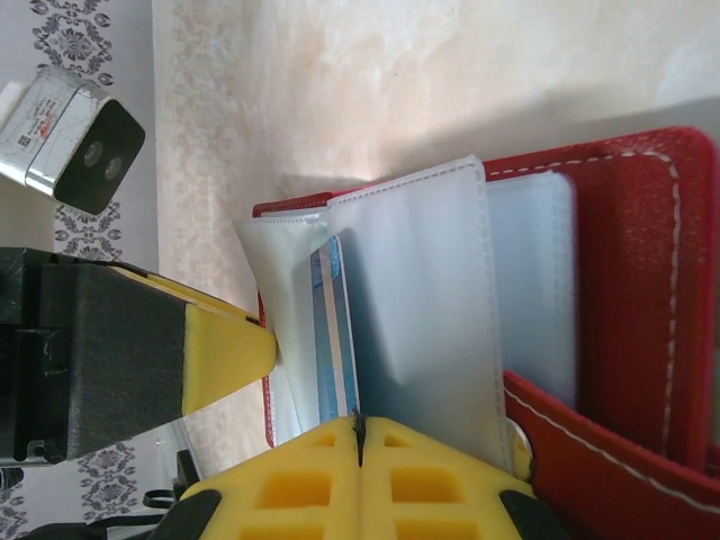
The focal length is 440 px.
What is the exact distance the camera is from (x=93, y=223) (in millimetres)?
520

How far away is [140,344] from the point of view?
0.134m

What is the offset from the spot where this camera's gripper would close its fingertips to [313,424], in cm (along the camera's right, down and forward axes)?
(-1.5, 1.0, 4.0)

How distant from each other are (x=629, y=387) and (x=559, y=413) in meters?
0.011

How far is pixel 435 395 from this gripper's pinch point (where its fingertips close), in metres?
0.019

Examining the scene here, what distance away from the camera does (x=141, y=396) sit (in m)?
0.134

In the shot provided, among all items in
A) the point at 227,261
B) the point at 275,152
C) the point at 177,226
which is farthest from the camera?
the point at 177,226

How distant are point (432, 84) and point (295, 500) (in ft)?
0.292

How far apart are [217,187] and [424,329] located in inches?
8.35

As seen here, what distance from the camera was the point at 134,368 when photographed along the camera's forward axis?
134 millimetres

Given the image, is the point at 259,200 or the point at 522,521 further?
the point at 259,200

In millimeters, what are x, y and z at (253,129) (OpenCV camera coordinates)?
(-50, -67, 205)

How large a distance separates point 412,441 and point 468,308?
0.026 m

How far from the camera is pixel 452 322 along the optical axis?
81mm

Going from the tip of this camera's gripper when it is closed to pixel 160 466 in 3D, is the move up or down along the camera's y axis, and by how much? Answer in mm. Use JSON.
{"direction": "down", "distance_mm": 255}

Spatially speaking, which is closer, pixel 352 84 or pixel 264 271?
pixel 352 84

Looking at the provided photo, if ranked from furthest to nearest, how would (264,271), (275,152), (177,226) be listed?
(177,226) > (275,152) > (264,271)

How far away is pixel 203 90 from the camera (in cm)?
28.1

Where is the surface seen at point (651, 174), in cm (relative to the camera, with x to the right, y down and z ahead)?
(3.8, -1.3, 5.8)

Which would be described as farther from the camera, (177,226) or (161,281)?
(177,226)

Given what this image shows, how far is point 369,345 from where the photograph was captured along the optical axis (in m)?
0.106

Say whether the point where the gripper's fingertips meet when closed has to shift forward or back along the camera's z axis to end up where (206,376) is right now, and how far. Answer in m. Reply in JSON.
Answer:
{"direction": "forward", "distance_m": 0.048}

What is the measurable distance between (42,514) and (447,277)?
754mm

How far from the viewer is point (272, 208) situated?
0.166m

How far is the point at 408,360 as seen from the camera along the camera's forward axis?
0.094 meters

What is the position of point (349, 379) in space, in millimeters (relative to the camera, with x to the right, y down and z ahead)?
(-3, 25, 106)

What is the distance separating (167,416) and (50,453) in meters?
0.036
